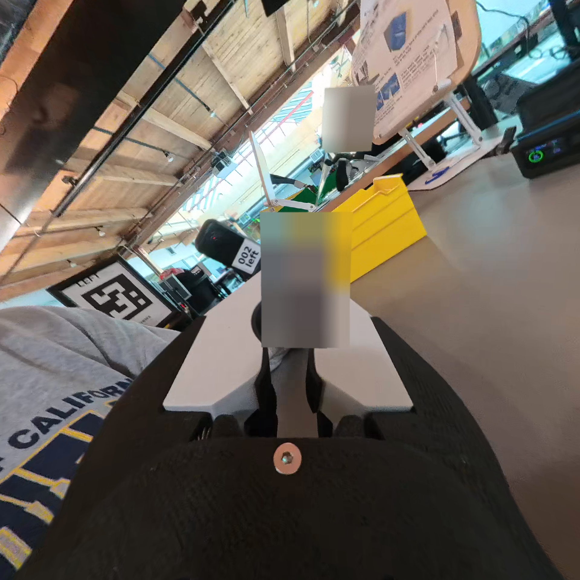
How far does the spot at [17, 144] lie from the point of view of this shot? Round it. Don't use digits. two hundred nine centimetres
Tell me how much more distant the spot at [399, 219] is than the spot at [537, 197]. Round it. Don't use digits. nine centimetres
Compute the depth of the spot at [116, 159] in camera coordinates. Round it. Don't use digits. four hundred twenty-one centimetres
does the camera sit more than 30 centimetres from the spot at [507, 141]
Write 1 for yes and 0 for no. 1
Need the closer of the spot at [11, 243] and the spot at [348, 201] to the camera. the spot at [348, 201]
